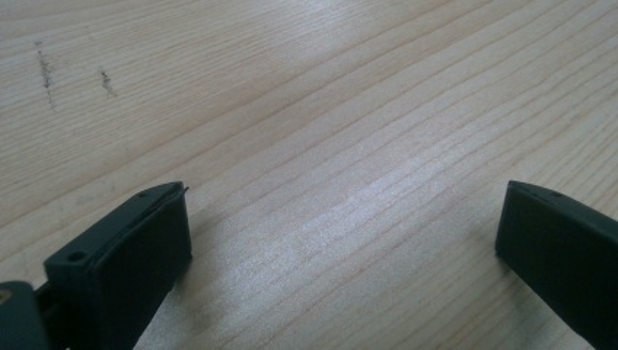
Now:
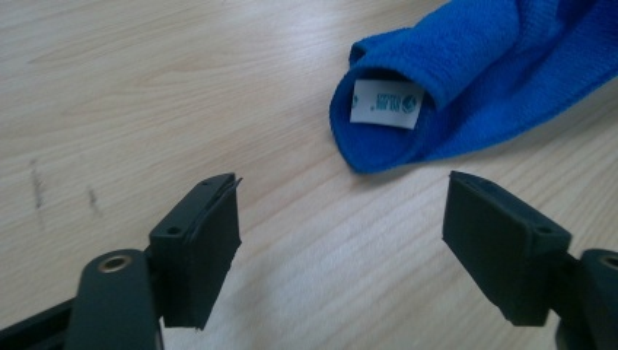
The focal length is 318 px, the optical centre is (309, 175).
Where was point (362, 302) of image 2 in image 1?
[410, 182]
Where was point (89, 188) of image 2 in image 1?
[101, 69]
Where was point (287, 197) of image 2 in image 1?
[322, 79]
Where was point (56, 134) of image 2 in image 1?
[60, 17]
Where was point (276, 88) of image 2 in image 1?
out of view
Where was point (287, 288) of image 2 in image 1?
[325, 167]
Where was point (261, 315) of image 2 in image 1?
[297, 193]
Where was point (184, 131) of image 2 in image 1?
[203, 15]
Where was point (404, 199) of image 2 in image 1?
[454, 82]
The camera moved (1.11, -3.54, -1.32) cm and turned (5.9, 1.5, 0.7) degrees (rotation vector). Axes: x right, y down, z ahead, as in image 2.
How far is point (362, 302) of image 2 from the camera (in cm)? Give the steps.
Same point in image 1: (410, 182)
Lens distortion: small
Corrected for the turn = (410, 182) rotated by (-5.9, -1.5, -0.7) degrees = (402, 214)
Parallax in y = 214 - 302 = -88 px
Pixels from centre = 214 - 175 = 39 px
Depth = (focal length * move down - pixels from centre * move ahead) / parallax = (318 * (-3.54) - 39 * (-1.32)) / (-88) = (-1125.72 - (-51.48)) / (-88) = -1074.24 / (-88) = 12.2 cm
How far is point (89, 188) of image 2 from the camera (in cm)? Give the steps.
Same point in image 1: (101, 69)
Lens distortion: small
Corrected for the turn = (101, 69) rotated by (-5.9, -1.5, -0.7) degrees = (94, 105)
Parallax in y = 105 - 188 = -83 px
Pixels from centre = 105 - 175 = -70 px
Depth = (focal length * move down - pixels from centre * move ahead) / parallax = (318 * (-3.54) - (-70) * (-1.32)) / (-83) = (-1125.72 - 92.4) / (-83) = -1218.12 / (-83) = 14.7 cm
